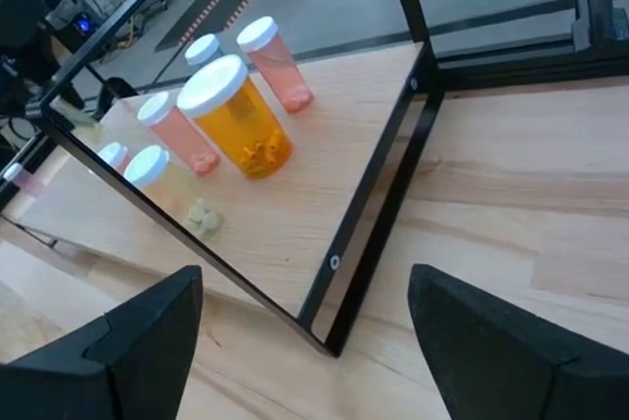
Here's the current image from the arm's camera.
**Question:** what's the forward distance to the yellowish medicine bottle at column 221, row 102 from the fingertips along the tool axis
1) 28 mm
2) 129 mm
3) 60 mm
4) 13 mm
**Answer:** 2

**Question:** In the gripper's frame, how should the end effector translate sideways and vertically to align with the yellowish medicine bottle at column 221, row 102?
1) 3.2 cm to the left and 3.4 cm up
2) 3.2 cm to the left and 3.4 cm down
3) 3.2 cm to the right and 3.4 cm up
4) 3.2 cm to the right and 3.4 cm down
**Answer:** 1

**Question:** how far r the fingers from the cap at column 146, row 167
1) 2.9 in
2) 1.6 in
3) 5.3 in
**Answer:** 3

